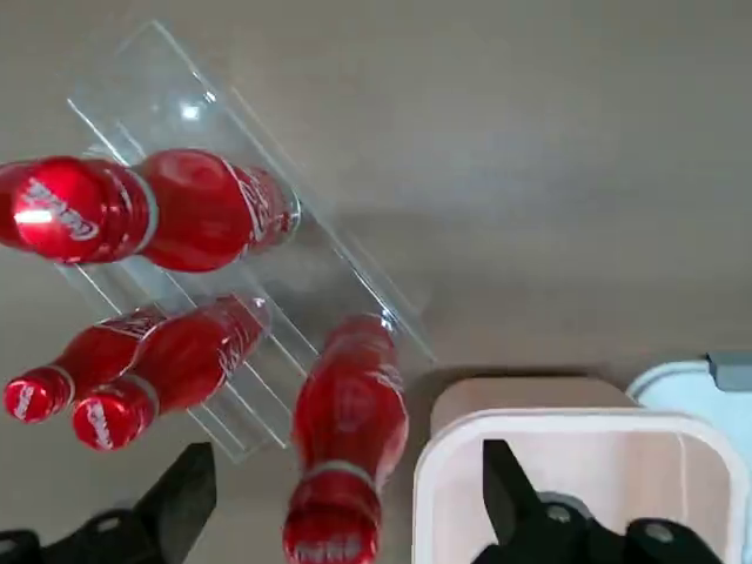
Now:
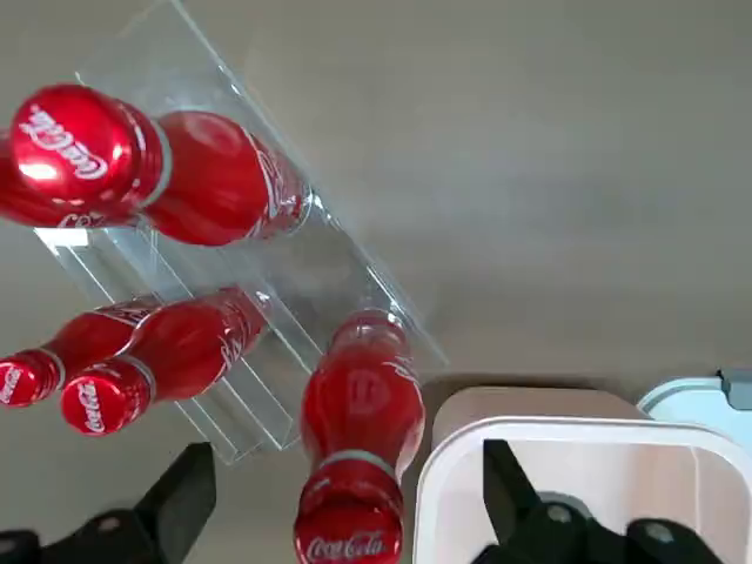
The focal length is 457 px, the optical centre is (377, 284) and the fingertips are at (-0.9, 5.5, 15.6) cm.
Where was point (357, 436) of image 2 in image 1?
[341, 446]
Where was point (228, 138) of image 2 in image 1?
[209, 173]
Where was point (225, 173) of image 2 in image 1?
[208, 207]
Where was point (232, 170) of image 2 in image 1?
[215, 204]
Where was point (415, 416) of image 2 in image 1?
[396, 423]
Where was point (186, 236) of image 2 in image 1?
[178, 266]
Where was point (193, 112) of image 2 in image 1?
[174, 151]
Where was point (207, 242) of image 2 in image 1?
[199, 269]
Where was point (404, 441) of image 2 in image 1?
[385, 449]
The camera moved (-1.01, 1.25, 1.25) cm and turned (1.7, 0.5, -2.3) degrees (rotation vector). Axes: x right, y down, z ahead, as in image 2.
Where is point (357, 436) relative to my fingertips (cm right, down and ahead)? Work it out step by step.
Same point in image 1: (341, 446)
Lens distortion: small
Without the rotation = (341, 446) rotated by (-1.7, -0.5, 2.3) degrees = (330, 460)
Parallax in x = 330 − 357 = -27 px
Pixels from centre = 330 − 377 = -47 px
Depth = (focal length × move right − pixels from centre × move ahead) ÷ parallax = (457 × (-1.01) − (-47) × 1.25) ÷ (-27) = (-461.57 − (-58.75)) ÷ (-27) = -402.82 ÷ (-27) = 14.9 cm
Right of the camera = (x − centre x) × depth ÷ focal length = (357 − 377) × 14.9 ÷ 457 = -0.7 cm
Down from the camera = (y − centre y) × depth ÷ focal length = (436 − 284) × 14.9 ÷ 457 = 5.0 cm
Offset = (right, down, depth) − fingertips = (-0.7, 5.0, 14.9) − (-0.9, 5.5, 15.6) = (0.2, -0.5, -0.7) cm
Is that point where the fingertips would close? yes
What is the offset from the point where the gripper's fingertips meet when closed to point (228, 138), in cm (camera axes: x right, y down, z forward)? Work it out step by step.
Same point in image 1: (209, 173)
Lens distortion: small
Without the rotation = (209, 173) rotated by (-1.7, -0.5, 2.3) degrees = (210, 180)
Parallax in y = 180 − 138 = 42 px
Pixels from centre = 180 − 284 = -104 px
Depth = (focal length × move down − pixels from centre × move ahead) ÷ parallax = (457 × 1.25 − (-104) × 1.25) ÷ 42 = (571.25 − (-130)) ÷ 42 = 701.25 ÷ 42 = 16.7 cm
Right of the camera = (x − centre x) × depth ÷ focal length = (228 − 377) × 16.7 ÷ 457 = -5.4 cm
Down from the camera = (y − centre y) × depth ÷ focal length = (138 − 284) × 16.7 ÷ 457 = -5.3 cm
Offset = (right, down, depth) − fingertips = (-5.4, -5.3, 16.7) − (-0.9, 5.5, 15.6) = (-4.5, -10.8, 1.1) cm
Is that point where the fingertips would close? no
